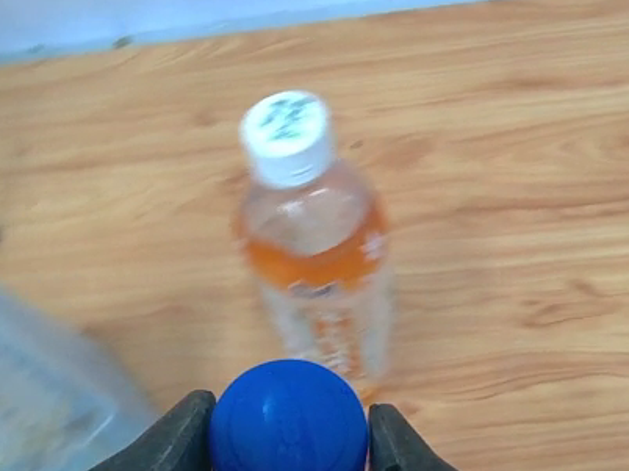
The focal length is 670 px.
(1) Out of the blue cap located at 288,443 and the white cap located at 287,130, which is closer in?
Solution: The blue cap
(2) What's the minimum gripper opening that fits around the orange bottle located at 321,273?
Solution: 0.061 meters
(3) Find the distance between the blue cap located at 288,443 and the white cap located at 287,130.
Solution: 0.147 meters
